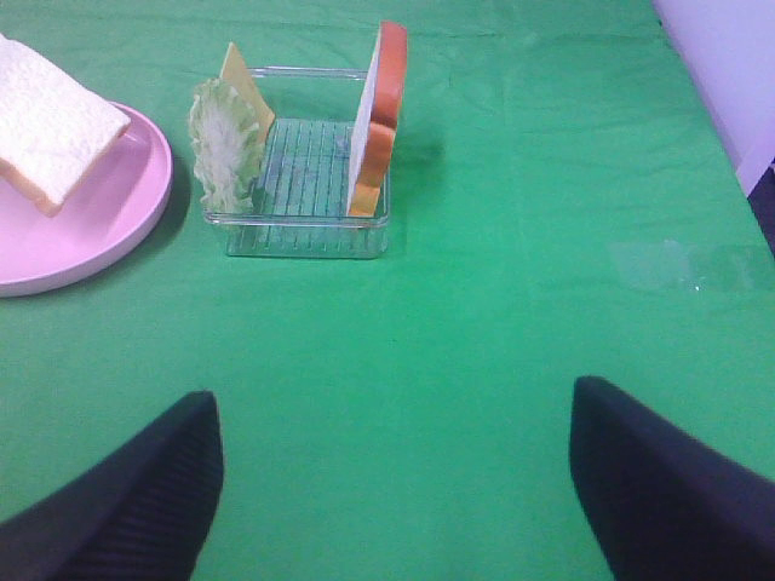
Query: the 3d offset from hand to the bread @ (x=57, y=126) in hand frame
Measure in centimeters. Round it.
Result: Left 24 cm / up 1 cm / forward 37 cm
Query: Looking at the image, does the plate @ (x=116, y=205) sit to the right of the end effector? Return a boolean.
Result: False
